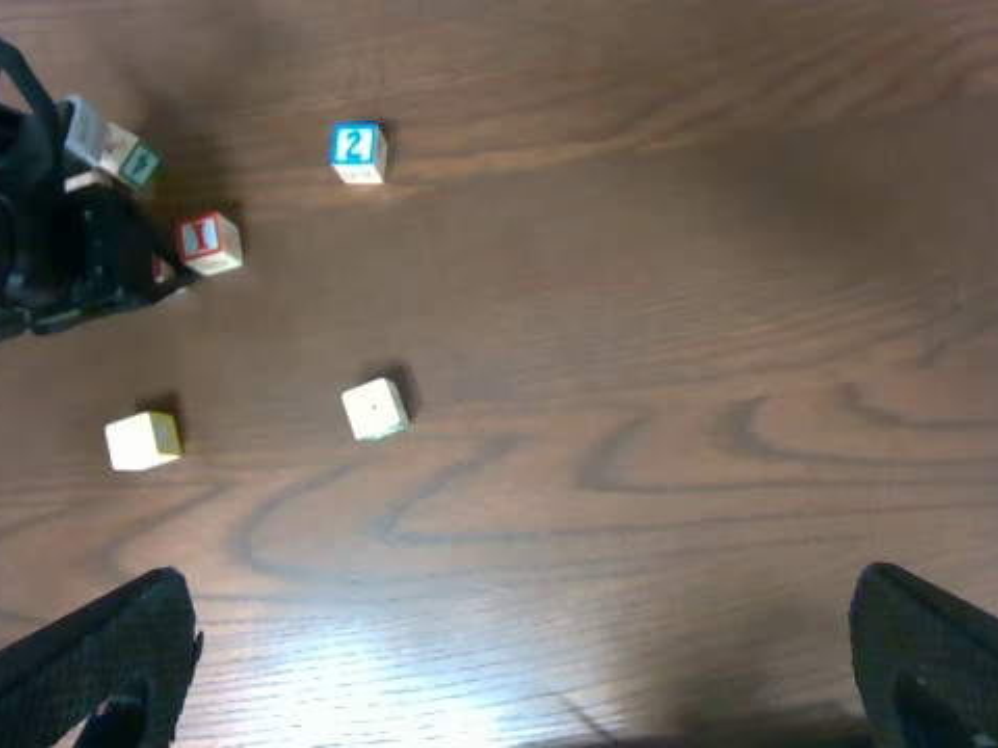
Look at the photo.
[request] To grasp the cube located at <373, 402>, what opening width is needed in mm? Use a full sentence.
[reply] In reality, the cube located at <373, 402> is 34 millimeters wide.
